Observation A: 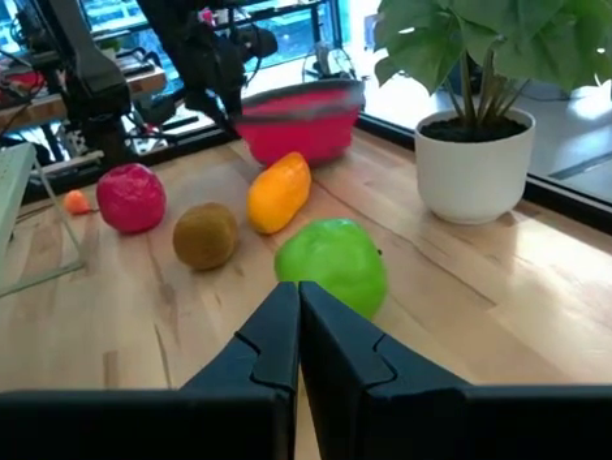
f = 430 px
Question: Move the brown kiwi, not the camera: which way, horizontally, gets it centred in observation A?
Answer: Right

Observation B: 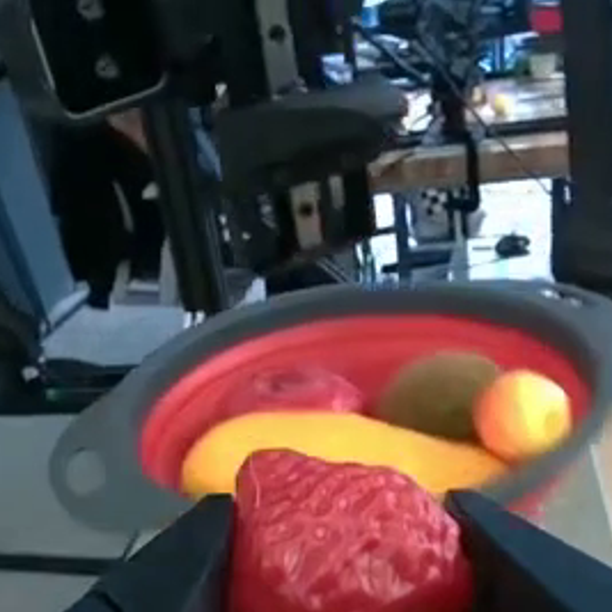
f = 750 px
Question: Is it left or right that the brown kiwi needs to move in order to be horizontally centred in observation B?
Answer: Left

